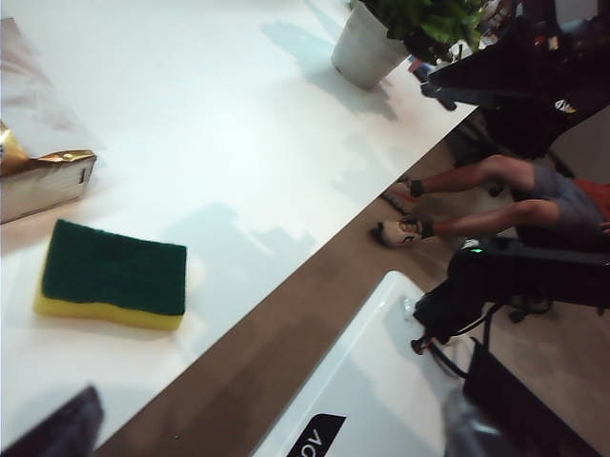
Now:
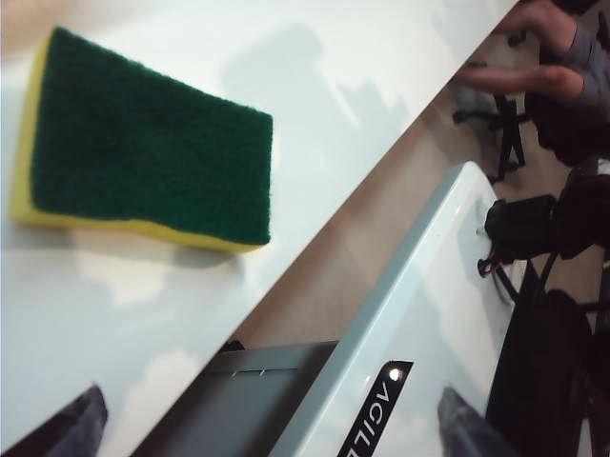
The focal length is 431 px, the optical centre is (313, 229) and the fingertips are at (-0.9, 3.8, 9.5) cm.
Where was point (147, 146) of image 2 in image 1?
[106, 268]
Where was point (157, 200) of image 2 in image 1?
[111, 293]
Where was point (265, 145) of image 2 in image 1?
[181, 262]
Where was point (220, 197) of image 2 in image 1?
[151, 291]
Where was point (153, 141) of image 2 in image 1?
[109, 265]
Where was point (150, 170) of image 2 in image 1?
[107, 279]
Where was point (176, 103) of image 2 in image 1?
[124, 246]
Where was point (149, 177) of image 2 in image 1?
[106, 282]
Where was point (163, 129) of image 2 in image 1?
[116, 259]
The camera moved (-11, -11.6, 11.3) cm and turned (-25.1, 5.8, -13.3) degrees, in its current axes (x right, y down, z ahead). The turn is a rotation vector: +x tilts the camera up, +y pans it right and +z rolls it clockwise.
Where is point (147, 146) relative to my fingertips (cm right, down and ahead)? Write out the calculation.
Same point in image 1: (106, 268)
Lens distortion: small
Corrected for the turn = (106, 268) rotated by (25.1, -5.8, 13.3) degrees = (47, 6)
Shift in y = 6 - 146 = -140 px
Pixels from centre = 6 - 229 = -223 px
Depth = (focal length * move down - pixels from centre * move ahead) / shift = (431 * (-11.6) - (-223) * 11.3) / (-140) = (-4999.6 - (-2519.9)) / (-140) = -2479.7 / (-140) = 17.7 cm
Right of the camera = (x - centre x) * depth / focal length = (147 - 313) * 17.7 / 431 = -6.8 cm
Down from the camera = (y - centre y) * depth / focal length = (146 - 229) * 17.7 / 431 = -3.4 cm
Offset = (right, down, depth) - fingertips = (-6.8, -3.4, 17.7) - (-0.9, 3.8, 9.5) = (-5.9, -7.2, 8.2) cm
Would the fingertips close on that exact spot? no
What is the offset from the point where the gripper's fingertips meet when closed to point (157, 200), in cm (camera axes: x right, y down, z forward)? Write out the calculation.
Same point in image 1: (111, 293)
Lens distortion: small
Corrected for the turn = (111, 293) rotated by (25.1, -5.8, 13.3) degrees = (54, 39)
Shift in y = 39 - 200 = -161 px
Pixels from centre = 39 - 229 = -190 px
Depth = (focal length * move down - pixels from centre * move ahead) / shift = (431 * (-11.6) - (-190) * 11.3) / (-161) = (-4999.6 - (-2147)) / (-161) = -2852.6 / (-161) = 17.7 cm
Right of the camera = (x - centre x) * depth / focal length = (157 - 313) * 17.7 / 431 = -6.4 cm
Down from the camera = (y - centre y) * depth / focal length = (200 - 229) * 17.7 / 431 = -1.2 cm
Offset = (right, down, depth) - fingertips = (-6.4, -1.2, 17.7) - (-0.9, 3.8, 9.5) = (-5.5, -5.0, 8.2) cm
Would the fingertips close on that exact spot? no
